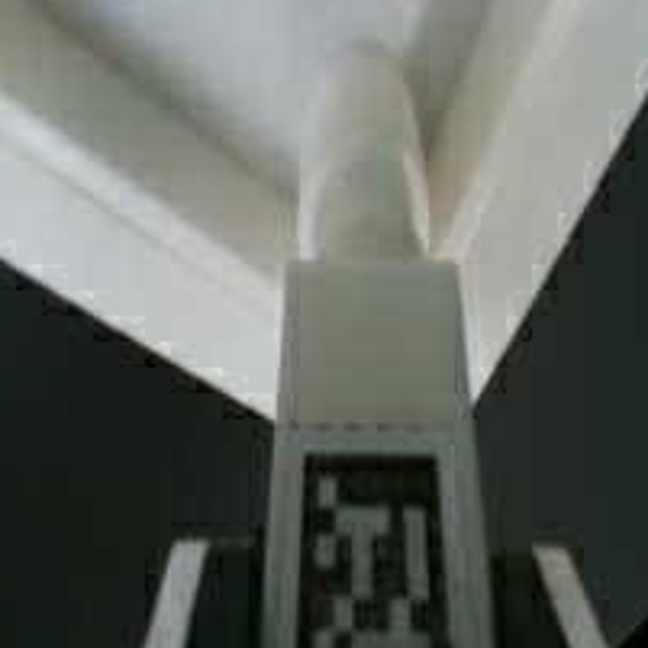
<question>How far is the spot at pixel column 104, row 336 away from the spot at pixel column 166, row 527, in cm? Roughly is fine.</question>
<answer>6</answer>
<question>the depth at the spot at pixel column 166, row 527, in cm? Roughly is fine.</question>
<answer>22</answer>
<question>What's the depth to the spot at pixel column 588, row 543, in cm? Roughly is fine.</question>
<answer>22</answer>
